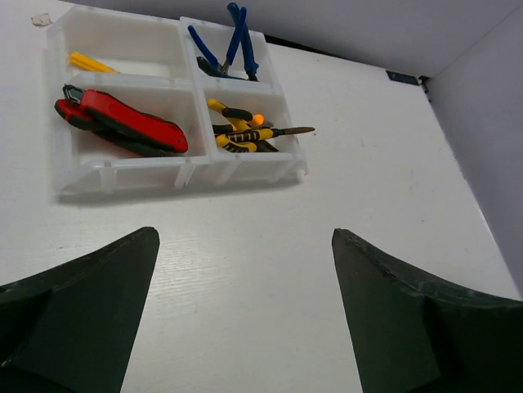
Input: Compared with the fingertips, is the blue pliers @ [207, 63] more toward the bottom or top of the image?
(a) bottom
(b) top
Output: b
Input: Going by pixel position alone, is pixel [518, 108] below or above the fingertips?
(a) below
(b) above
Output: b
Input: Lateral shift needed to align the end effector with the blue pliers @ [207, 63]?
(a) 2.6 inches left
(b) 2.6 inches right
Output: a
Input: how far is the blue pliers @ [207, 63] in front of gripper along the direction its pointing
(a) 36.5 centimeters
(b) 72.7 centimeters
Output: a
